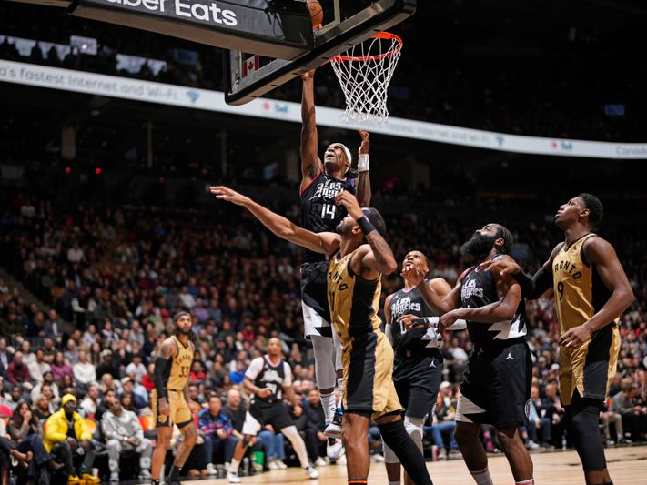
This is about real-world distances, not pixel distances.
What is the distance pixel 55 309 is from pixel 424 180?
729 inches

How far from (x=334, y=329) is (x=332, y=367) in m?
0.79

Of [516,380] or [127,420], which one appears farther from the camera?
[127,420]

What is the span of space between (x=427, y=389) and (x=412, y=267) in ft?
4.93

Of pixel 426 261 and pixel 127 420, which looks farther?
pixel 127 420

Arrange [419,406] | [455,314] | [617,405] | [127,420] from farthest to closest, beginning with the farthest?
[617,405] > [127,420] > [419,406] > [455,314]

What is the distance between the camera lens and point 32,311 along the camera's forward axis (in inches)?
656

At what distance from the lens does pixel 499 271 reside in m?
5.73

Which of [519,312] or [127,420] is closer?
[519,312]

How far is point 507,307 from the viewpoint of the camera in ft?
18.4

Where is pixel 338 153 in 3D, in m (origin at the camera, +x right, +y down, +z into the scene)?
(0.13, -0.73, 6.62)

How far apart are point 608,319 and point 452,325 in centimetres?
152

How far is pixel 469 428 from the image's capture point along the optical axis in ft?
19.2

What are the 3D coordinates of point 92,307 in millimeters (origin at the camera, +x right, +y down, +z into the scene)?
(-5060, 1414, 17608)

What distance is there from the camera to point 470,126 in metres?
28.7

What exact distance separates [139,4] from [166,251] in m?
17.3

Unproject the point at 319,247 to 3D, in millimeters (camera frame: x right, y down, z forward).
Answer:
(-28, 42, 6199)

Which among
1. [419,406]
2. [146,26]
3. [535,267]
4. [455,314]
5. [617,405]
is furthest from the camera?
[535,267]

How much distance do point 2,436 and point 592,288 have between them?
8.44 m

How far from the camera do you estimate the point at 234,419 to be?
13.4 meters

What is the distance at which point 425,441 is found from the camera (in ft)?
47.1

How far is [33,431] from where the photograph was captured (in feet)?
36.5

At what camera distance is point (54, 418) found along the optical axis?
11.3 meters
